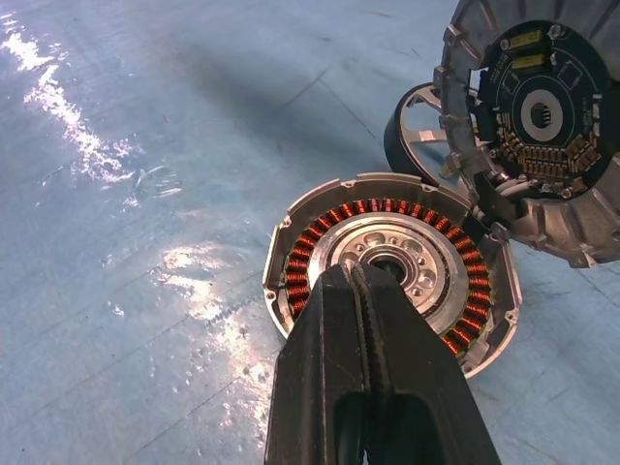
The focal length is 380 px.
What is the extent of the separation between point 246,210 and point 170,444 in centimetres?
10.9

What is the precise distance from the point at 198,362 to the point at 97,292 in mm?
60

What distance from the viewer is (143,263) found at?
180 mm

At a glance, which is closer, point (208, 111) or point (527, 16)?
point (527, 16)

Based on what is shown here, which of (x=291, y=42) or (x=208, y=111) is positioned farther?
(x=291, y=42)

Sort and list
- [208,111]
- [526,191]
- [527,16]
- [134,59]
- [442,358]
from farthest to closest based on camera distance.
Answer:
[134,59] > [208,111] > [526,191] > [527,16] > [442,358]

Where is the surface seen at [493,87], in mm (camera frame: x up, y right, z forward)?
(48, 62, 124)

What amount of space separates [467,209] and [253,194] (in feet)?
0.352

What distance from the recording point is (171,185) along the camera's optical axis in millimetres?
210

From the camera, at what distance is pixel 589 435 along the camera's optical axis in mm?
133

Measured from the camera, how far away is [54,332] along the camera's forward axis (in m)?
0.160

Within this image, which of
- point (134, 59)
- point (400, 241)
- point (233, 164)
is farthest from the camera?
point (134, 59)

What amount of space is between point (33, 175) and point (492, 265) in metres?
0.244

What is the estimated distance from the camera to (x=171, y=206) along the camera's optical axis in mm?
201

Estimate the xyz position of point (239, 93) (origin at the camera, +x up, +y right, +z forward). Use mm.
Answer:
(96, -45, 260)

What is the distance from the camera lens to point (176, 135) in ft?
0.772

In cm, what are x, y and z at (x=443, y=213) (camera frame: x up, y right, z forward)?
(0.8, 5.9, 16.3)

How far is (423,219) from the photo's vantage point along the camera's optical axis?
6.34 inches

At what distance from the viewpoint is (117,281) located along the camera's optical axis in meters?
0.174

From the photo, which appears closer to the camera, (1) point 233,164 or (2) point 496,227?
(2) point 496,227

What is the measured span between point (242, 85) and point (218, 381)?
7.88 inches

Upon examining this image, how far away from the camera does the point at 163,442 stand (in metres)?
0.135

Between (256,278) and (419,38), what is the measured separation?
0.242 m
